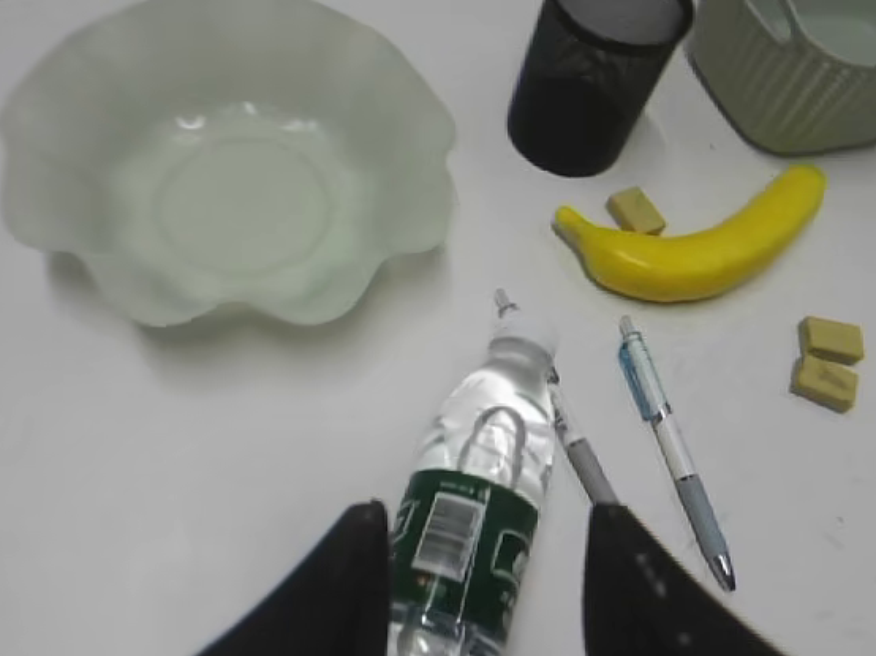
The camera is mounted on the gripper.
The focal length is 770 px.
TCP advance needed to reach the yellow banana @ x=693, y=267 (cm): 30.6
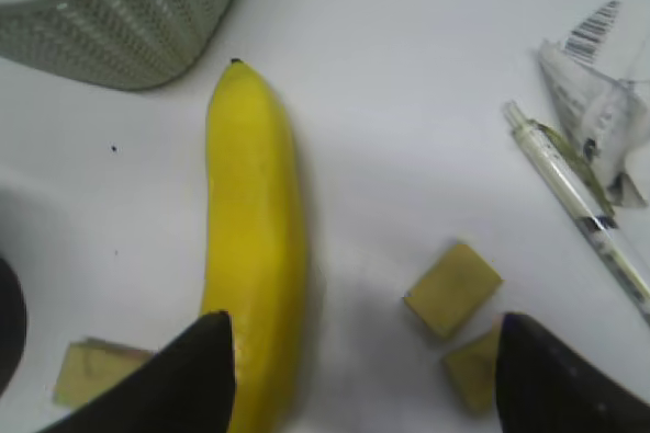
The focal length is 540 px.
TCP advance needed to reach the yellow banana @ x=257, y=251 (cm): 6.1
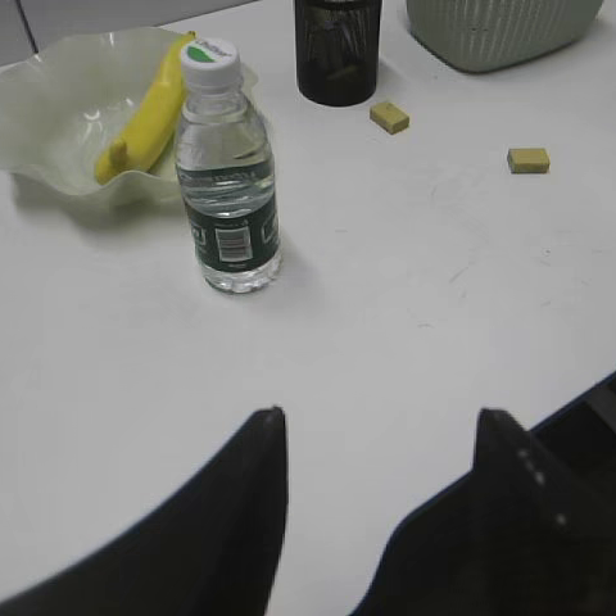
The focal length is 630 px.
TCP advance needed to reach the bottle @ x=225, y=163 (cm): 25.9
